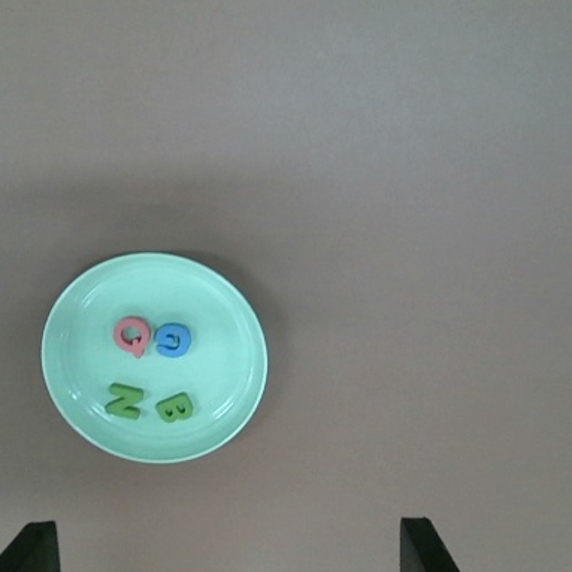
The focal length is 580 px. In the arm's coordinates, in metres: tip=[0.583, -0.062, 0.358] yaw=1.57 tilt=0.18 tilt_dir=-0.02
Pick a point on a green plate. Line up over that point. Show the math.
Green plate: at (154, 357)
Spot straight below the gripper: (251, 268)
Offset right in the picture ≈ -0.091 m
Offset up in the picture ≈ -0.081 m
Picture right, in the arm's axes = (cos(yaw), sin(yaw)) = (cos(1.57), sin(1.57)) = (0.001, 1.000)
Picture up, in the arm's axes = (-sin(yaw), cos(yaw)) = (-1.000, 0.001)
Move = offset right × picture right + offset up × picture up = -0.091 × (0.001, 1.000) + (-0.081) × (-1.000, 0.001) = (0.081, -0.091) m
New position = tip + move = (0.583, -0.062) + (0.081, -0.091) = (0.664, -0.153) m
Distance to move = √(0.081² + (-0.091)²) = 0.122 m
Lined up to begin with (within 0.02 m)? 0.122 ≥ 0.02, so no
